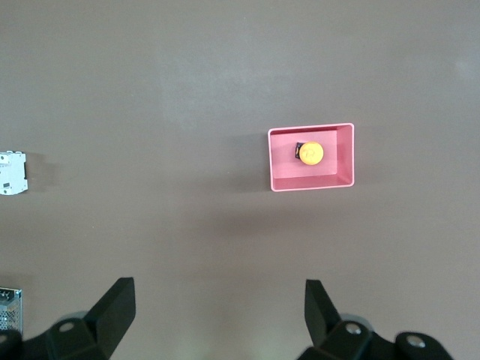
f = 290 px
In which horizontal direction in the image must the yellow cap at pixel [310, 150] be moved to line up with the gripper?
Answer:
Left
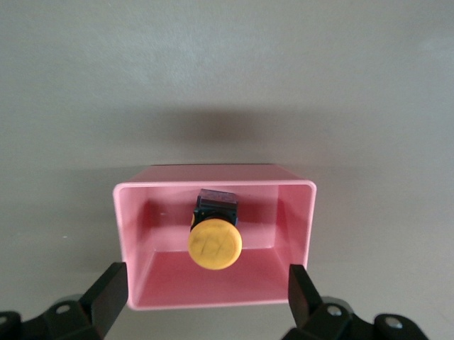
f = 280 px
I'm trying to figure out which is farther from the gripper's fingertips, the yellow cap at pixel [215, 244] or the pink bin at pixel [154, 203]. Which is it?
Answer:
The pink bin
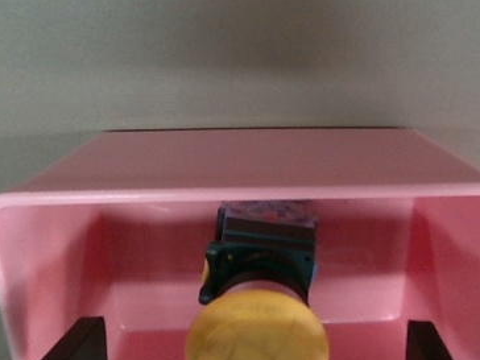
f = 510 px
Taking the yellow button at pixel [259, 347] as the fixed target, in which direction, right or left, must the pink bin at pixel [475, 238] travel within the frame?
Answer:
Left
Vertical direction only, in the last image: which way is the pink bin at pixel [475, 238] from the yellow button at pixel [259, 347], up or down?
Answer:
Up
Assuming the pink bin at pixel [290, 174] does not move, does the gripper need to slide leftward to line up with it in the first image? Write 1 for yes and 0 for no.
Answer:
0
